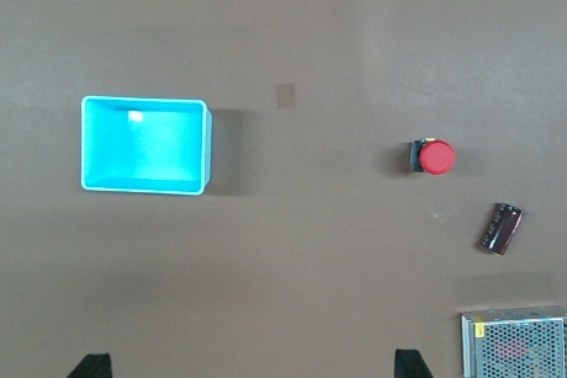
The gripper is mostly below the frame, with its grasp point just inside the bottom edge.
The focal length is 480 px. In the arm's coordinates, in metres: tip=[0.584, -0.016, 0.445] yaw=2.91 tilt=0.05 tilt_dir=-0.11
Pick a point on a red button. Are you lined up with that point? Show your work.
Red button: pixel (436, 155)
Going straight down, the gripper lands at: (294, 198)
Offset right in the image ≈ 0.160 m
Offset up in the image ≈ 0.054 m
Image right, in the arm's axes = (cos(yaw), sin(yaw)) = (cos(2.91), sin(2.91)) = (-0.973, 0.230)
Image up, in the arm's axes = (-sin(yaw), cos(yaw)) = (-0.230, -0.973)
Move = offset right * image right + offset up * image up = 0.160 * (-0.973, 0.230) + 0.054 * (-0.230, -0.973) = (-0.168, -0.016) m
Target = tip + move = (0.584, -0.016) + (-0.168, -0.016) = (0.416, -0.032) m
Distance to move = sqrt((-0.168)^2 + (-0.016)^2) = 0.169 m
Lined up (within 0.02 m)? 0.169 >= 0.02, so no
